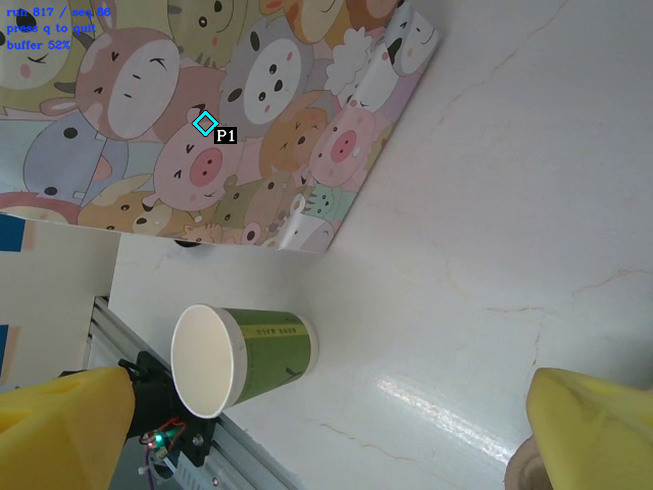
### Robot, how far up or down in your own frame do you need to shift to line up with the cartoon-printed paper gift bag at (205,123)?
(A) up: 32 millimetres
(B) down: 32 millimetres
A

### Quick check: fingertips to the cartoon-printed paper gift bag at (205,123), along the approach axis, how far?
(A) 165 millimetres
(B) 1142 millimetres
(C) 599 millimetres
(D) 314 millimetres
A

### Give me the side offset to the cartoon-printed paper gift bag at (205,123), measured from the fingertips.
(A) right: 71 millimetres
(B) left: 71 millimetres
B

